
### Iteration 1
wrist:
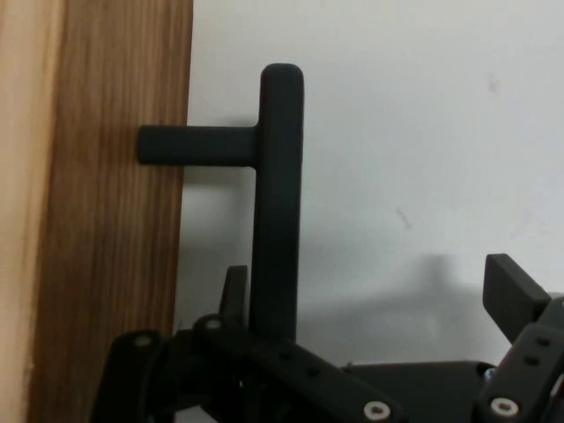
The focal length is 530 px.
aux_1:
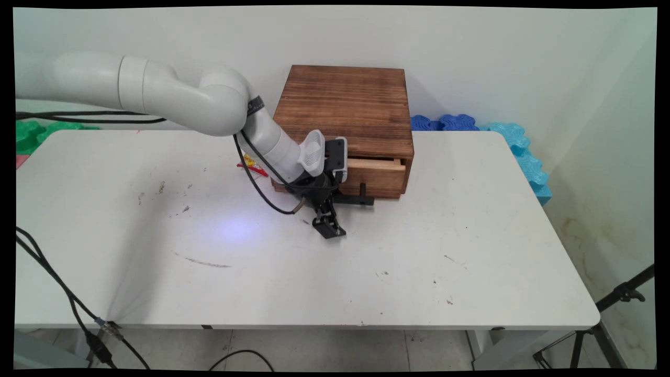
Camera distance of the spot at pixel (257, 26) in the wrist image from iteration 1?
9.0in

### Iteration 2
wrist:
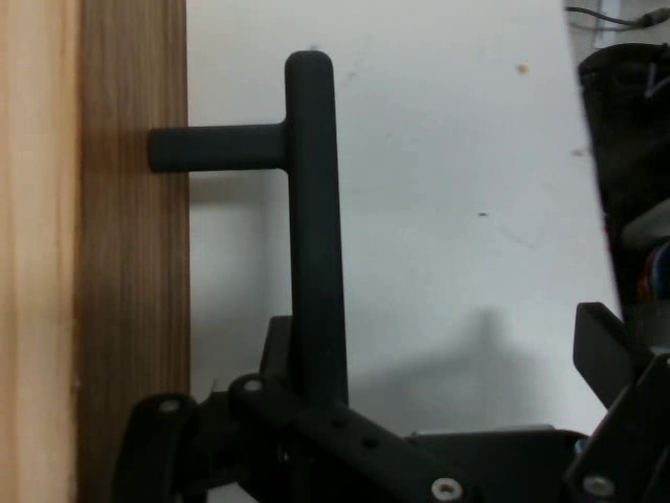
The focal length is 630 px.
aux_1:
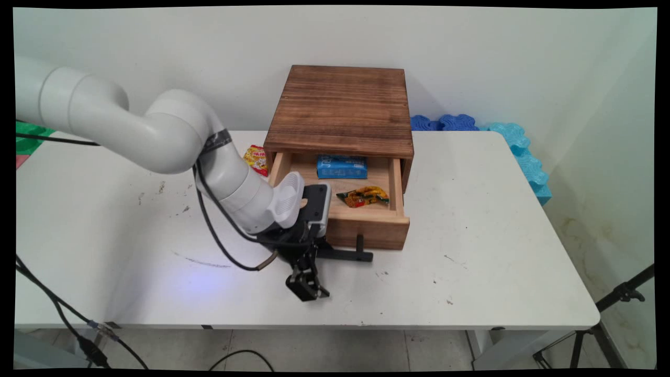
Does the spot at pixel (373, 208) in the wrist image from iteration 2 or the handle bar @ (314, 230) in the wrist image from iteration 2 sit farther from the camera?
the spot at pixel (373, 208) in the wrist image from iteration 2
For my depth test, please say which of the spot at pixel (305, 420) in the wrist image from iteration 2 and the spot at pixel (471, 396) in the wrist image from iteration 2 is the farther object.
the spot at pixel (471, 396) in the wrist image from iteration 2

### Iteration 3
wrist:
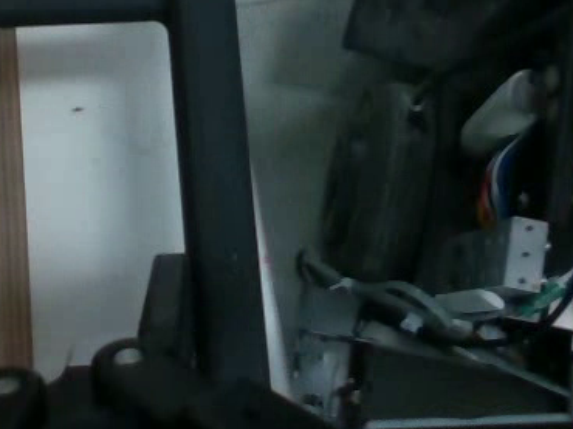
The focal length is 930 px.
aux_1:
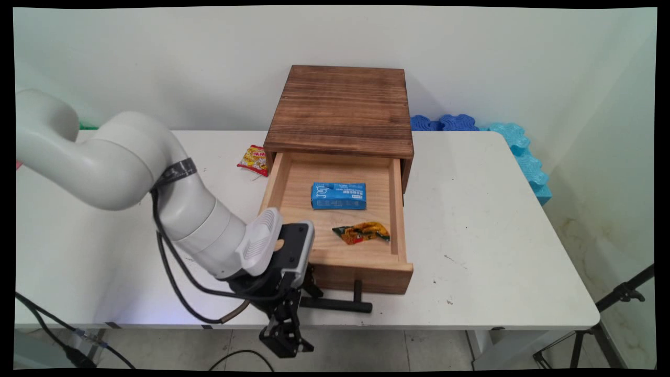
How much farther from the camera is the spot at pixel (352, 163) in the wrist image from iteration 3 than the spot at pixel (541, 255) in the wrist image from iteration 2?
17.6in
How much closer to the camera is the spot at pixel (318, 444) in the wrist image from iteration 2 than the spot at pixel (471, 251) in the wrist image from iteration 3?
17.8in
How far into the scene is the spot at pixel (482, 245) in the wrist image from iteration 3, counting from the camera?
21.3in
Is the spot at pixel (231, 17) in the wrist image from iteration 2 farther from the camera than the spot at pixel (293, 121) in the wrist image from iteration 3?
no
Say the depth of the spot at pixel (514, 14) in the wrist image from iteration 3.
23.4in
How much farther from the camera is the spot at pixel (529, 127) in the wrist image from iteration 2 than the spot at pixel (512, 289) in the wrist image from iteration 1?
3.3in
